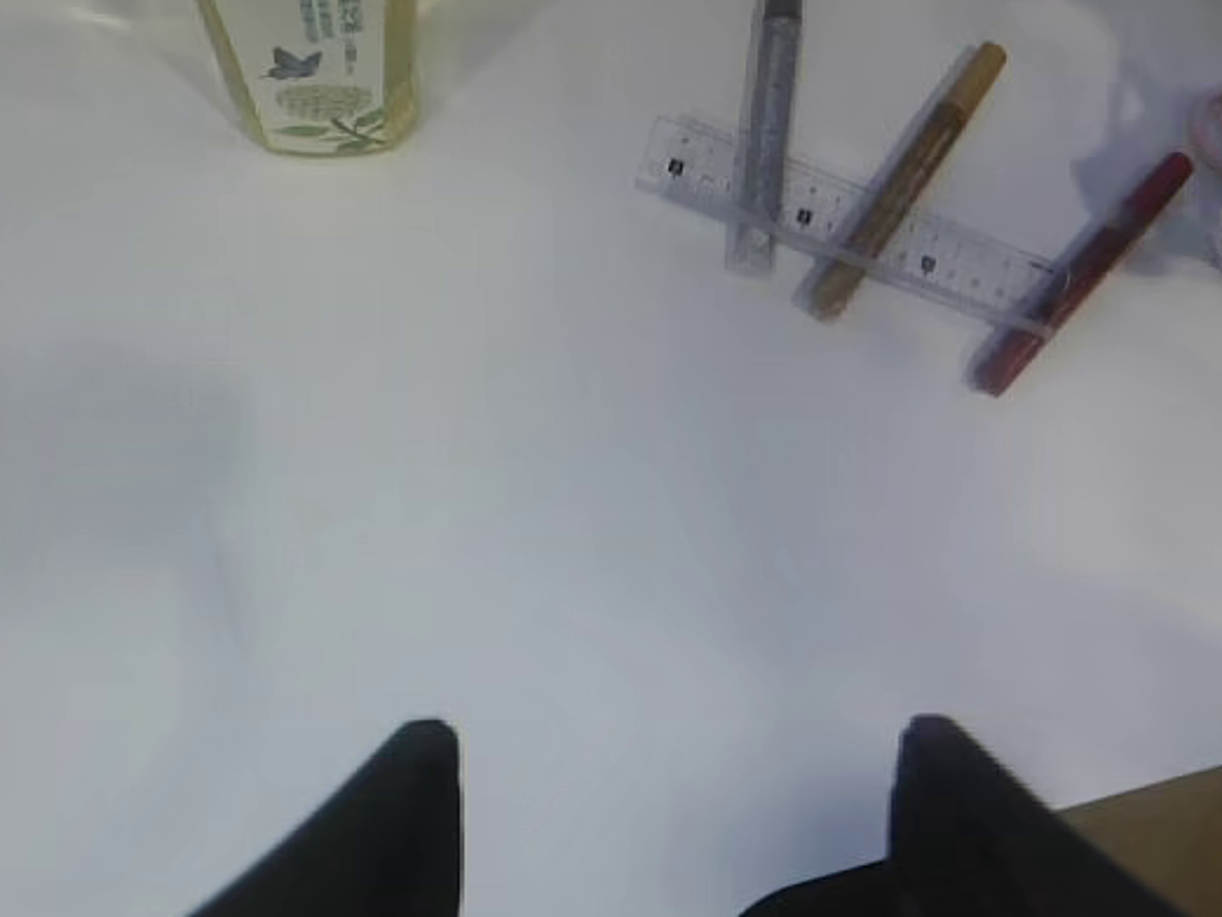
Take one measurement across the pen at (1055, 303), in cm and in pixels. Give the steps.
True size ≈ 12.8 cm
Endpoints: (981, 388), (1185, 156)
Apparent size = √((1185 - 981)² + (388 - 156)²) = 309 px
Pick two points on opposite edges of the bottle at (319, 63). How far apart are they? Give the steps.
True size ≈ 5.6 cm
Endpoints: (221, 63), (413, 63)
Apparent size = 413 - 221 = 192 px
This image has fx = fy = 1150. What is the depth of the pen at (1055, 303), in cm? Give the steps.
Depth = focal length × true size / apparent size = 1150 × 12.8 / 309 = 47.6 cm
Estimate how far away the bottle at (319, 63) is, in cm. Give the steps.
Depth = focal length × true size / apparent size = 1150 × 5.6 / 192 = 33.5 cm
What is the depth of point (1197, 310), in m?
0.465
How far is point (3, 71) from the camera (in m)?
0.384
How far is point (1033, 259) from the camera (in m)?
0.448
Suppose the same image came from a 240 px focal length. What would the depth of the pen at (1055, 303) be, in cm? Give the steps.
Depth = focal length × true size / apparent size = 240 × 12.8 / 309 = 9.9 cm
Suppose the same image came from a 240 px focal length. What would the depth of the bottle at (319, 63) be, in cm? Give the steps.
Depth = focal length × true size / apparent size = 240 × 5.6 / 192 = 7.0 cm
